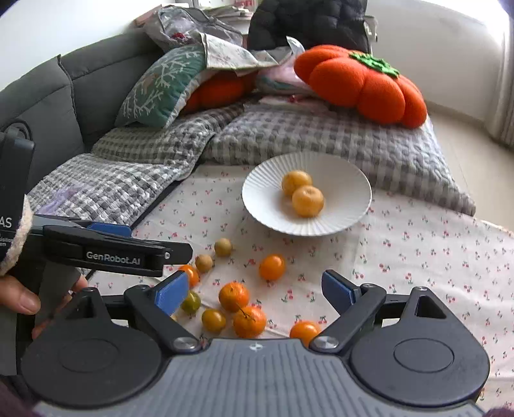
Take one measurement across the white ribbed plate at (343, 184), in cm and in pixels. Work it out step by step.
Actual span ≈ 20.9 cm
Edge pixels: (242, 193), (371, 193)
Span in the image = 371 - 242 = 129 px
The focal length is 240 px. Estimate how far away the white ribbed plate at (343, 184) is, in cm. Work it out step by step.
Distance from the camera = focal length · actual span / span in the image = 240 · 20.9 / 129 = 38.9 cm
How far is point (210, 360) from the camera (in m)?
0.05
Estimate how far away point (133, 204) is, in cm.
42.4
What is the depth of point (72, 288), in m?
0.15
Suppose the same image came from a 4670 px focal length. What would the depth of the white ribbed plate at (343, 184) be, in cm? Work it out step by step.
Distance from the camera = focal length · actual span / span in the image = 4670 · 20.9 / 129 = 756.6 cm
